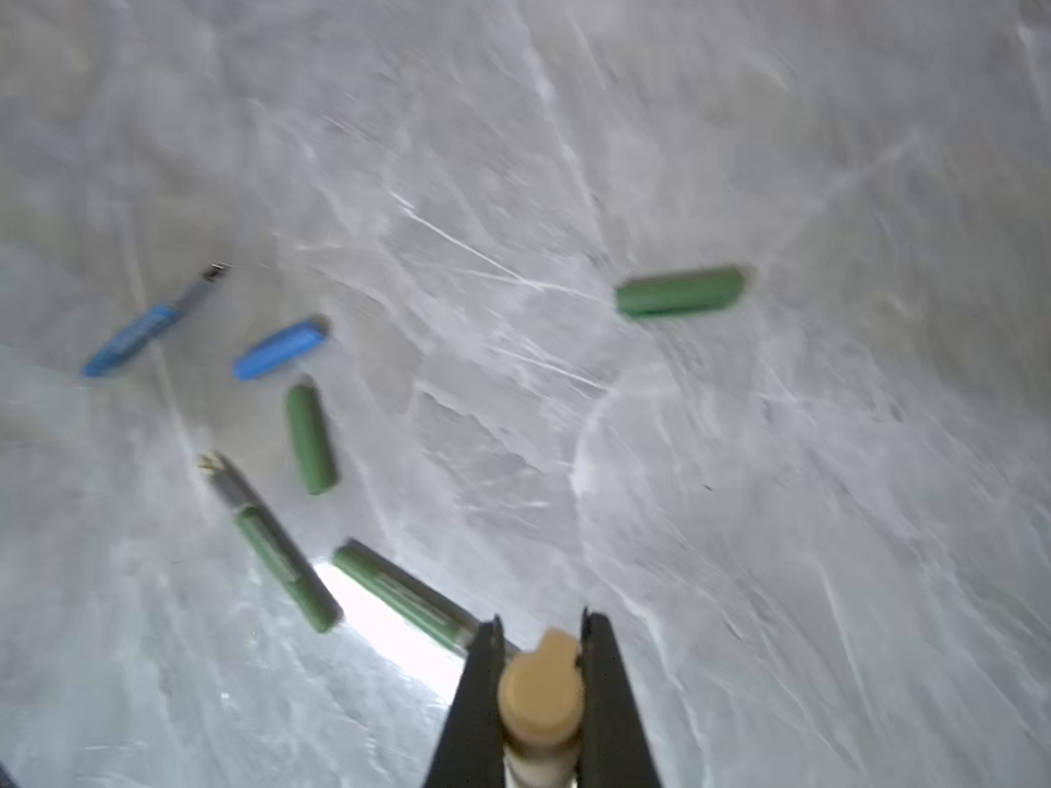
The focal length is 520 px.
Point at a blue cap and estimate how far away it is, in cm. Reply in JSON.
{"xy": [304, 335], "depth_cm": 29.5}
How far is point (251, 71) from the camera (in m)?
0.34
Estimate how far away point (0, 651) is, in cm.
34.0
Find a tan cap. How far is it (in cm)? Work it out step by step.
Location: (539, 693)
Edge pixels: (541, 639), (541, 746)
Size in pixels = 746 - 639 = 107 px
Physical size ≈ 1.5 cm
Distance = focal length · physical size / size in pixels = 520 · 1.5 / 107 = 7.3 cm
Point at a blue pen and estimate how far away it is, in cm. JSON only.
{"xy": [161, 316], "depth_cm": 32.8}
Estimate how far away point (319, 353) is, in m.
0.30
